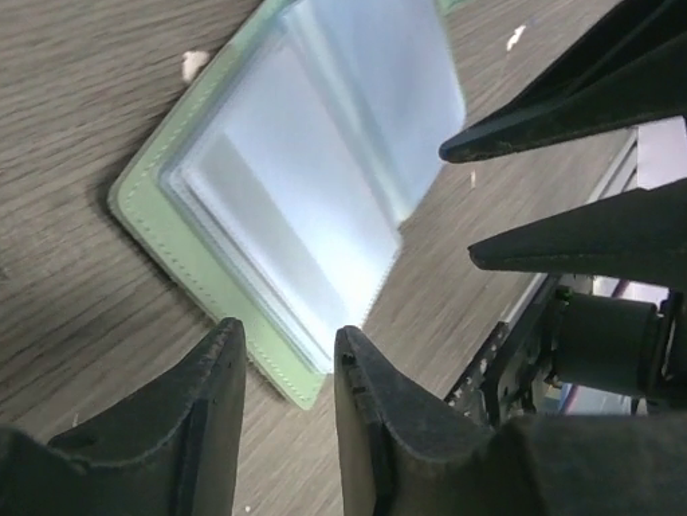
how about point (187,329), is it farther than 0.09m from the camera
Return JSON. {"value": true}
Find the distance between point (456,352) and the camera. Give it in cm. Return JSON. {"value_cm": 30.8}
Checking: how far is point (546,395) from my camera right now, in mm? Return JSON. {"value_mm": 403}
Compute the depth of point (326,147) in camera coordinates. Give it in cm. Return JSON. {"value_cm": 18.2}
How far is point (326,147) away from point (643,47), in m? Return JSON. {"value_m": 0.093}
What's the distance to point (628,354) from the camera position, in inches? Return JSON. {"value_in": 14.4}
